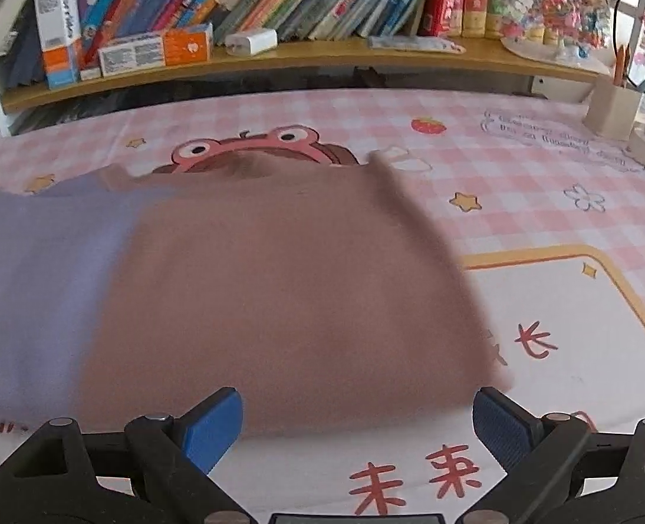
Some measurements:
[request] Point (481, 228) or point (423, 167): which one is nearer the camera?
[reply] Point (481, 228).
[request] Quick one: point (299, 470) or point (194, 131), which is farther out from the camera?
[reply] Point (194, 131).
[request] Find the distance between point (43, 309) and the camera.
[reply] 24.5 cm.
